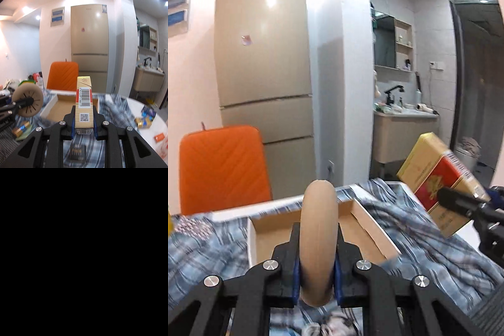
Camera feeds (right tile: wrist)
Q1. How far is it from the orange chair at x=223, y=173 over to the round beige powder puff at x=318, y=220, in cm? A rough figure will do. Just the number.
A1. 64

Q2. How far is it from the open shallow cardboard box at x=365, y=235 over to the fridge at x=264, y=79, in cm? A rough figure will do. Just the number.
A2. 90

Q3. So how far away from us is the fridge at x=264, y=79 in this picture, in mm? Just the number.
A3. 894

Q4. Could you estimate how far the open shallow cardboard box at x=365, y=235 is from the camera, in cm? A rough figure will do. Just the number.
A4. 38

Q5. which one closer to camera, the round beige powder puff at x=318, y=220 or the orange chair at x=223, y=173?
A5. round beige powder puff

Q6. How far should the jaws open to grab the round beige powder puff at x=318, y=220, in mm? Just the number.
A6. 17

